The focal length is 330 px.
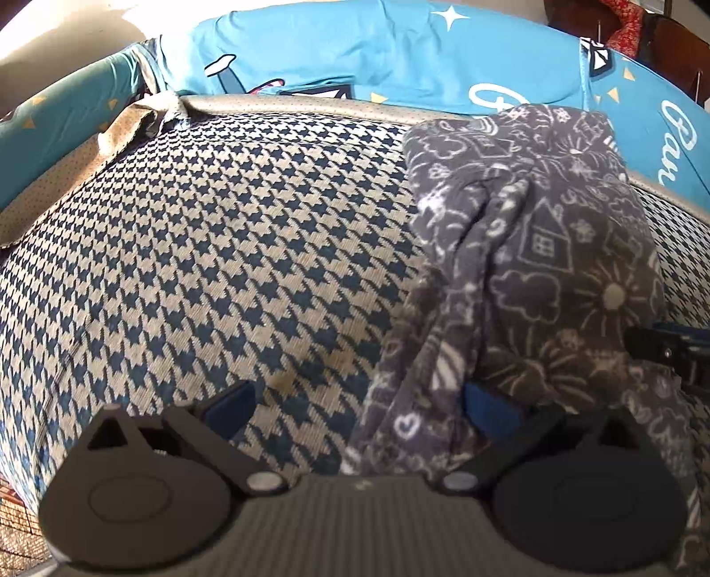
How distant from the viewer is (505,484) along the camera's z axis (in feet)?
0.183

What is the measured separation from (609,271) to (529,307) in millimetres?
64

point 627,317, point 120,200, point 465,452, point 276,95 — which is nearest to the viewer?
point 465,452

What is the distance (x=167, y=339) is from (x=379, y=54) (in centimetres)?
40.1

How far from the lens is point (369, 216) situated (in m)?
0.248

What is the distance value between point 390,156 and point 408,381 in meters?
0.238

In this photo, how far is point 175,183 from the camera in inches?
11.06

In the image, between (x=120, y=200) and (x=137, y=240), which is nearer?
(x=137, y=240)

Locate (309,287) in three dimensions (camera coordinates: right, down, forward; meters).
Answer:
(-0.033, -0.011, 0.204)

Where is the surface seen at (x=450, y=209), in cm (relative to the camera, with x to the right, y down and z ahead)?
(4.8, -5.3, 17.1)

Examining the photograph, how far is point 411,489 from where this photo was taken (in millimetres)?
59

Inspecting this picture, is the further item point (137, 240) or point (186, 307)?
point (137, 240)

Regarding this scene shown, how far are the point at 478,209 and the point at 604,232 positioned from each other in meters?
0.091

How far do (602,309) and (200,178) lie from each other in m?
0.349

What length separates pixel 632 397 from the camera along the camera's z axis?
12.0 cm

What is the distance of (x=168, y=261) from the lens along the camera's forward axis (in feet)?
0.711

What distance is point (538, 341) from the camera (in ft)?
0.490

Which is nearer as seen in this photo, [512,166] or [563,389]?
[563,389]

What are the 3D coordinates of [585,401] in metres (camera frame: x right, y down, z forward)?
(0.110, 0.047, 0.131)

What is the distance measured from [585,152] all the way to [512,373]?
237 millimetres

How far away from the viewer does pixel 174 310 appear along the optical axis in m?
0.188

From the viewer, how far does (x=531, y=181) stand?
17.4 centimetres

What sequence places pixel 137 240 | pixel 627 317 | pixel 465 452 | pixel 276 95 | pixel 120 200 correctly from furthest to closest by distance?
pixel 276 95
pixel 120 200
pixel 137 240
pixel 627 317
pixel 465 452
